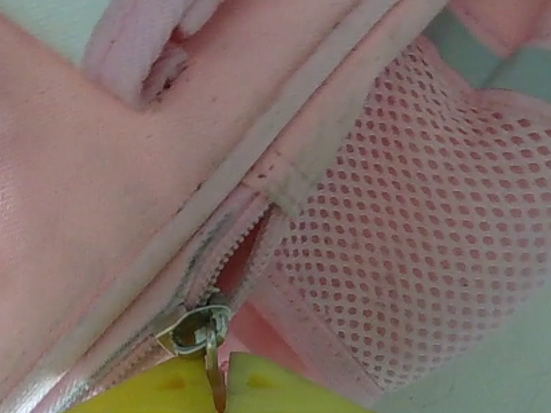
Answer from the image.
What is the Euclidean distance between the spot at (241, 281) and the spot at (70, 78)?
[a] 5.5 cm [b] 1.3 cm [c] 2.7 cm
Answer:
[a]
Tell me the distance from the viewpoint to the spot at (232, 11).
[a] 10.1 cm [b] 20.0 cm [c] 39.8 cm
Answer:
[a]
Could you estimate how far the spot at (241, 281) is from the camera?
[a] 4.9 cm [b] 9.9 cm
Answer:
[b]
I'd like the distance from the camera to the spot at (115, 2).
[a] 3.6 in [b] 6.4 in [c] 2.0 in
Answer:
[a]
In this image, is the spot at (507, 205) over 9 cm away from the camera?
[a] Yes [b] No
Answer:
[a]
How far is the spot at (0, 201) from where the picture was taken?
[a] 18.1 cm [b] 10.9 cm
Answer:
[b]
